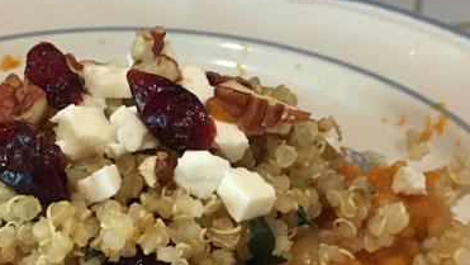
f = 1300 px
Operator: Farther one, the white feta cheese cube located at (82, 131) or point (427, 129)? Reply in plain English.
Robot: Comparing the white feta cheese cube located at (82, 131) with point (427, 129), the object at greater depth is point (427, 129).
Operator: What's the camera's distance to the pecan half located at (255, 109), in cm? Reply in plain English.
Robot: The estimated depth of the pecan half located at (255, 109) from the camera is 28.8 centimetres.
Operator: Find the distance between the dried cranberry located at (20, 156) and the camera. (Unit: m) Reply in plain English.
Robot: The dried cranberry located at (20, 156) lies at roughly 0.271 metres from the camera.
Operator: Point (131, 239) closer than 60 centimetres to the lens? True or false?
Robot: True
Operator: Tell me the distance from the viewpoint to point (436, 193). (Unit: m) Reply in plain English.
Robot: The range from the camera to point (436, 193) is 0.311 metres.
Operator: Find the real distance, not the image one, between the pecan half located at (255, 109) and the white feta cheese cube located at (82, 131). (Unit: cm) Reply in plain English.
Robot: From the pecan half located at (255, 109) to the white feta cheese cube located at (82, 131) it is 4.0 centimetres.
